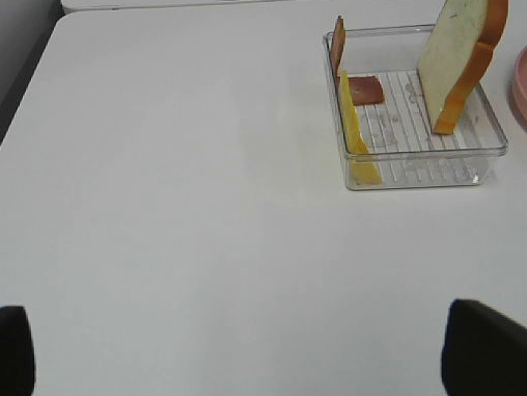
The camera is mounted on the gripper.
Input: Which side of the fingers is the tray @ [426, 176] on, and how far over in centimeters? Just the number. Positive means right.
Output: +17.1
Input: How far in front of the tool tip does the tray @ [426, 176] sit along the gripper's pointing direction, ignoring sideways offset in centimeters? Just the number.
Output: 32.8
